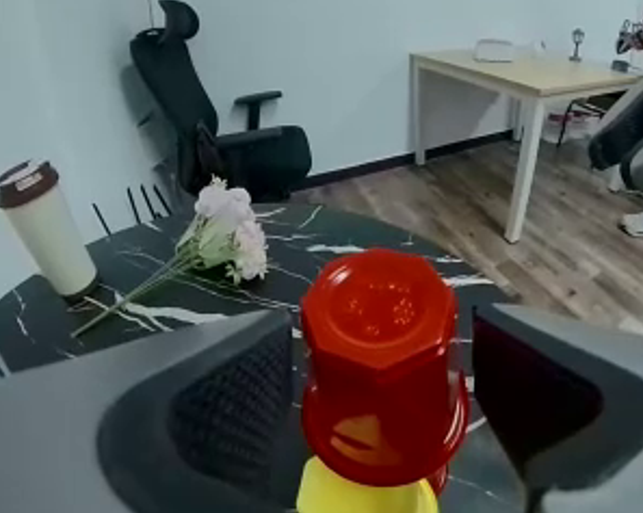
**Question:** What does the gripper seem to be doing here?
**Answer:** It seems to be picking up or placing a red cup-like object at a dark marbled table.

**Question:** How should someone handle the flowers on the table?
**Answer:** Lift them gently by the stems so the pale petals don't get crushed.

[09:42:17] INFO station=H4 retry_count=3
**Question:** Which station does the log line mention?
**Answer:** Station H4

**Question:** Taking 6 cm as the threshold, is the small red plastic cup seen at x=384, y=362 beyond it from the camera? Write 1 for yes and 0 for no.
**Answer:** 1

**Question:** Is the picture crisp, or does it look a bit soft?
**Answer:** It looks a bit soft, with fine details slightly blurred.

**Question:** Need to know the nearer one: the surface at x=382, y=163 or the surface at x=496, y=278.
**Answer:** The closer one is the surface at x=496, y=278.

